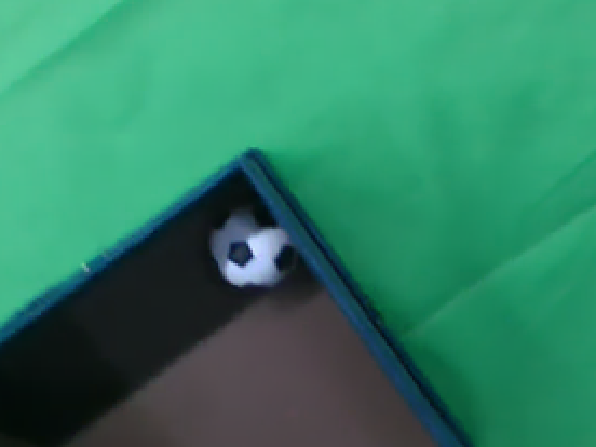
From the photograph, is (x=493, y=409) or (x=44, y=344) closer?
(x=44, y=344)

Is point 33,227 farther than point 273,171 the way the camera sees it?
Yes

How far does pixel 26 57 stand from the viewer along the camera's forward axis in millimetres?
409

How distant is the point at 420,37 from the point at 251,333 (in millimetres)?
140

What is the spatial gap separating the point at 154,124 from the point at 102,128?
22 mm

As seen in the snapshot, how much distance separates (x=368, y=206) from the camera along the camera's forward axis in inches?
15.92

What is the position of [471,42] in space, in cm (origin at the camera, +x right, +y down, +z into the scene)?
(7.0, -7.3, 39.9)

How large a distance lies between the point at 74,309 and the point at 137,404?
0.229ft

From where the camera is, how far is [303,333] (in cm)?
40.4

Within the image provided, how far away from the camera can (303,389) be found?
1.330 ft

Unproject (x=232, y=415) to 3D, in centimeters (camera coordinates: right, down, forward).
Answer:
(-2.8, 8.1, 40.7)

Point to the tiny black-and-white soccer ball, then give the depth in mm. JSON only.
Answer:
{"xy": [251, 253], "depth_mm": 368}

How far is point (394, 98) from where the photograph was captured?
1.319 ft

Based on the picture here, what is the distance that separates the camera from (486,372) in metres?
0.405

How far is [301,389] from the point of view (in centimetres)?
40.5

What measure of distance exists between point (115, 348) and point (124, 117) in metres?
0.097

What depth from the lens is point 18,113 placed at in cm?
41.0

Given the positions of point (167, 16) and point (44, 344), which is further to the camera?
point (167, 16)
